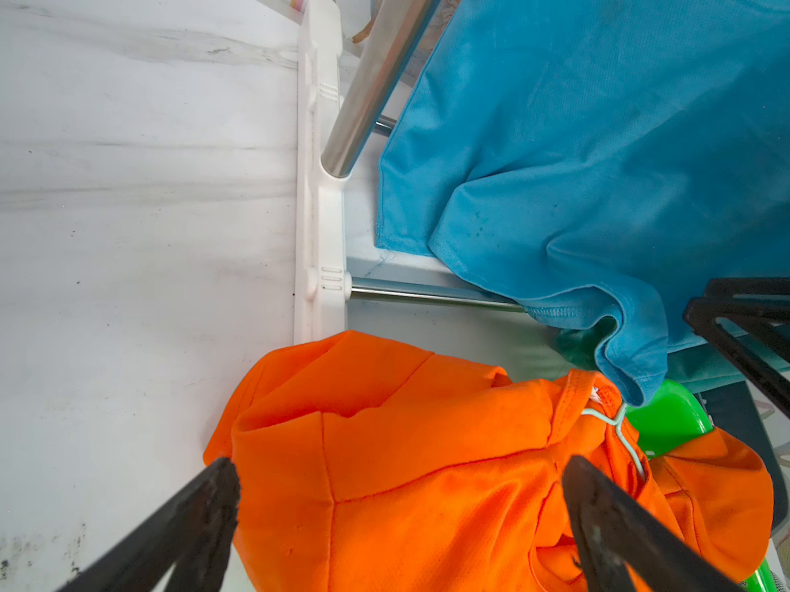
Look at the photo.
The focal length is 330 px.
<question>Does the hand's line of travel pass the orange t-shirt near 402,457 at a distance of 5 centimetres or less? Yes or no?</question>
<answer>yes</answer>
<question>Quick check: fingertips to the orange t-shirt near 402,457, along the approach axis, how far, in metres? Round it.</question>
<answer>0.03</answer>
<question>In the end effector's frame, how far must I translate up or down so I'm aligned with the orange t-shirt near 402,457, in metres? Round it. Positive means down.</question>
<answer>0.03</answer>
